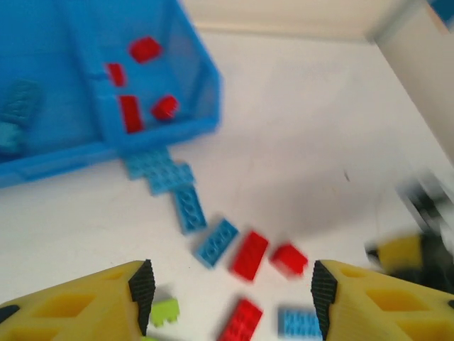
**If the wrist camera rolled 180 degrees about its lens axis, on which side of the small red lego near <289, 261> would the lime green lego near <166, 310> appear, right or left?**
right

**If a right-to-left scan line sweeps across the photo, does it pass the gripper after or before the small red lego near <289, 261>?**
after

**From the camera's view, to which side is the lime green lego near <166, 310> displaced from the gripper, right or left?**
left

